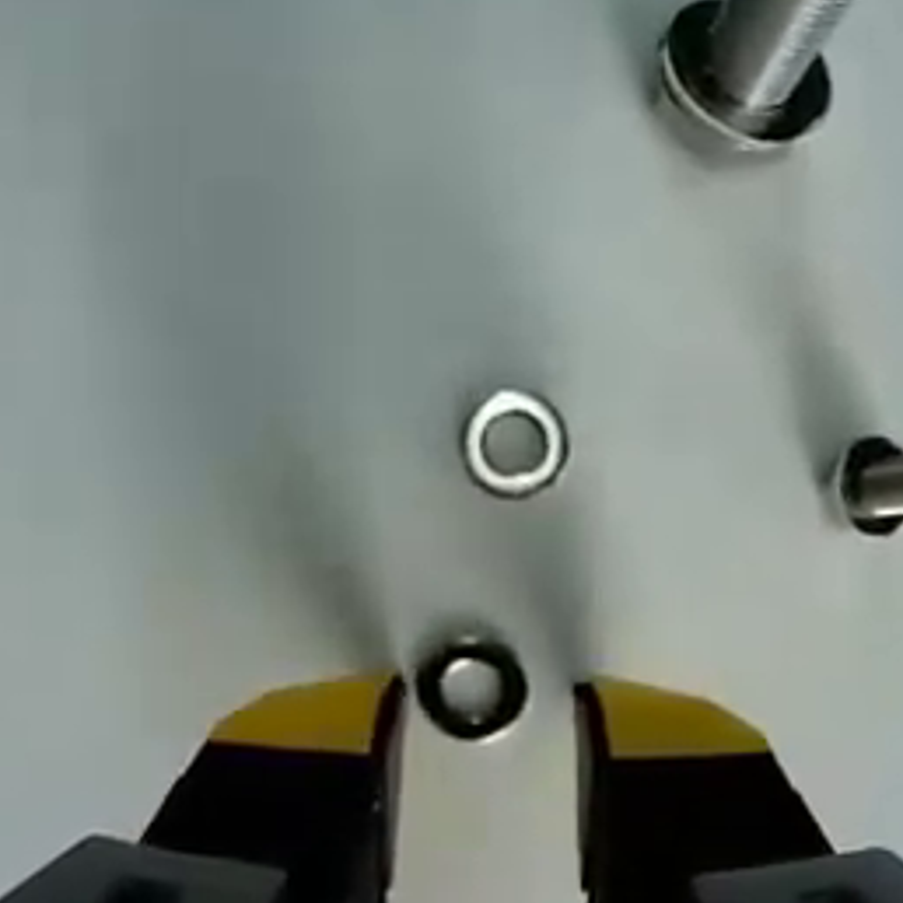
If a robot that mixes up left and right were told to grab the one on the right in this view, which of the large bolt at (747,50) or the small washer at (512,407) would it grab?
[a] the small washer [b] the large bolt

[a] the small washer

If the large bolt at (747,50) were slid sideways to the nearer side edge of the photo, which edge would it reach, right or left?
[a] left [b] right

[b] right

